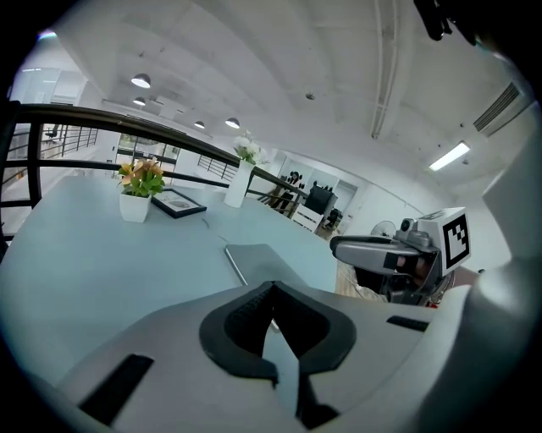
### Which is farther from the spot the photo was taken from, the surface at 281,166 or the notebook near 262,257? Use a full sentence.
Of the surface at 281,166 and the notebook near 262,257, the one farther from the camera is the surface at 281,166.

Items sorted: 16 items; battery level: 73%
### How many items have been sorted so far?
16 items have been sorted so far.

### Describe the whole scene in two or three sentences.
A pale table stands beside a dark railing in a bright, white indoor space with ceiling lights. On it are a small pot of orange flowers, a tall white vase with white flowers, a dark-framed flat item and a thin grey flat object. A gripper's dark jaws are in the foreground, and another robotic device with a black-and-white marker is on the right.

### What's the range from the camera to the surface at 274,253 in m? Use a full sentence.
The picture puts the surface at 274,253 at a depth of 0.38 metres.

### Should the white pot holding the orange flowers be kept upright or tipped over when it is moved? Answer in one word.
Upright

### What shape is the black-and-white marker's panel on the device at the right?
It is roughly square.

